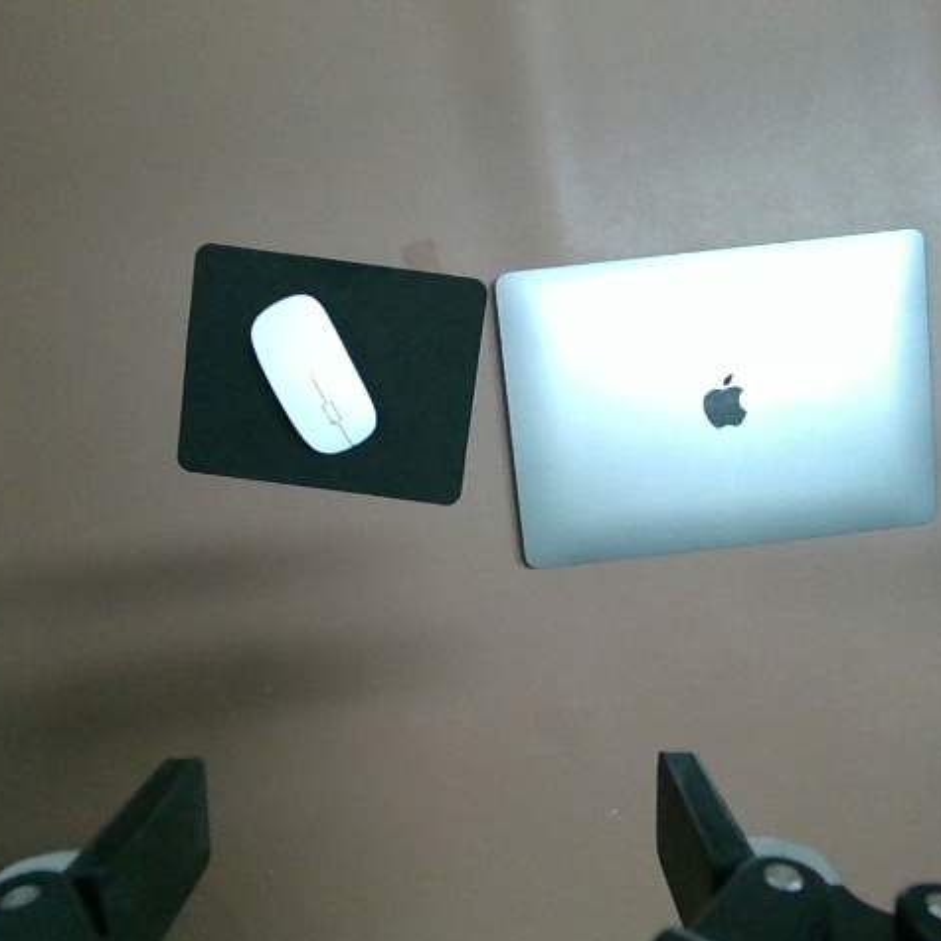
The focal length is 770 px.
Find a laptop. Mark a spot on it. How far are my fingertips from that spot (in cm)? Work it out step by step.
Where the fingertips would meet: at (436, 772), depth ≈ 16.4 cm
Laptop: at (708, 400), depth ≈ 54.4 cm
Ahead = object depth − fingertip depth = 54.4 − 16.4 = 38.0 cm
Right of the fingertips ≈ 17.0 cm
Down from the fingertips ≈ -12.1 cm
Total distance = √(ahead² + right² + down²) = √(38.0² + 17.0² + (-12.1)²) = 43.4 cm
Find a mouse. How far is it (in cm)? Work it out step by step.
Position in the image: (305, 360)
Edges: (275, 302), (348, 449)
Span in the image = √((348 − 275)² + (449 − 302)²) = 164 px
True span ≈ 11.2 cm
Distance from the camera = focal length × true span / span in the image = 770 × 11.2 / 164 = 52.6 cm
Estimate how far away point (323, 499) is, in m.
0.56
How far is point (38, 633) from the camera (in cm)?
56.6
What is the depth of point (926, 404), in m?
0.55
